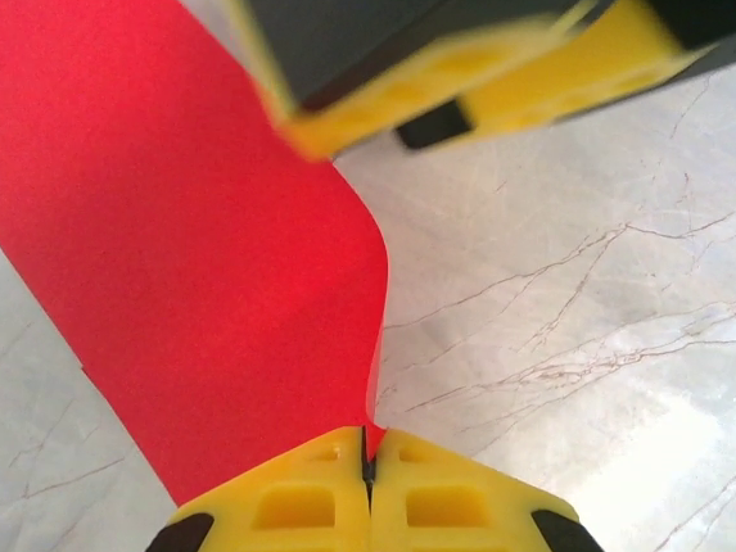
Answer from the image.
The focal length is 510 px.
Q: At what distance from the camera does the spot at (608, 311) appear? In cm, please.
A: 14.5
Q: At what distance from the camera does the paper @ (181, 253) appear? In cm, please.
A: 15.3
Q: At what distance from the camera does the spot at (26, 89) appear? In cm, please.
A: 16.3
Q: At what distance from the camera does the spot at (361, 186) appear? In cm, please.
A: 15.5
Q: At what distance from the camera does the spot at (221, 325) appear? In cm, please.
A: 15.0
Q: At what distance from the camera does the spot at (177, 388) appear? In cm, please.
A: 14.8
